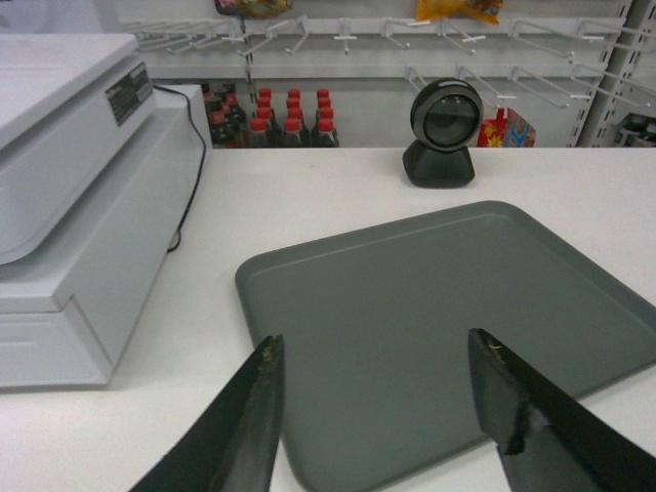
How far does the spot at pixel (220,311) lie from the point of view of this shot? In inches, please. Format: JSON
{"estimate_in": 15.2}

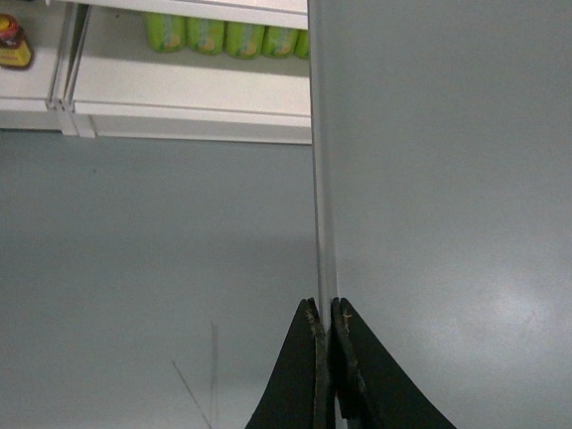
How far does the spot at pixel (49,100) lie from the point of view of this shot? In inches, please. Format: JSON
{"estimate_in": 37.6}

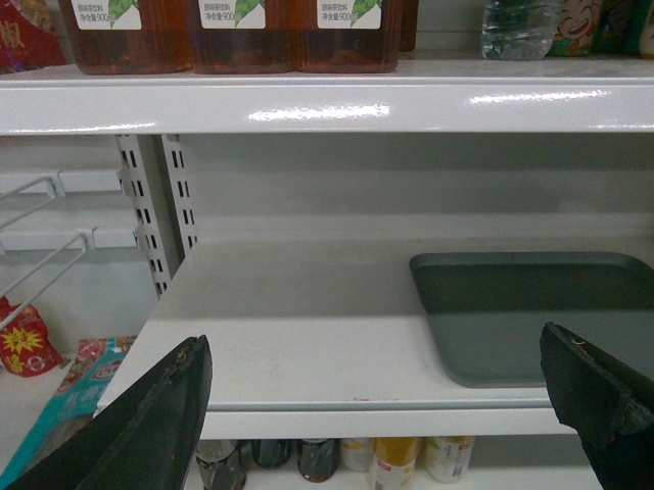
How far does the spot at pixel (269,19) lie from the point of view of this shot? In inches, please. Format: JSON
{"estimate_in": 9.9}

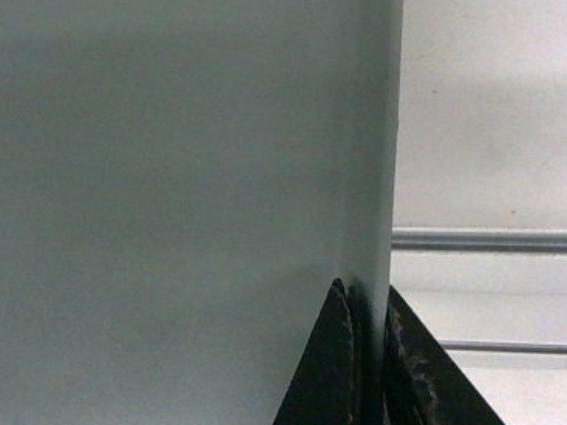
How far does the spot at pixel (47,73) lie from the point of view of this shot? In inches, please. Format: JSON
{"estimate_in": 5.3}

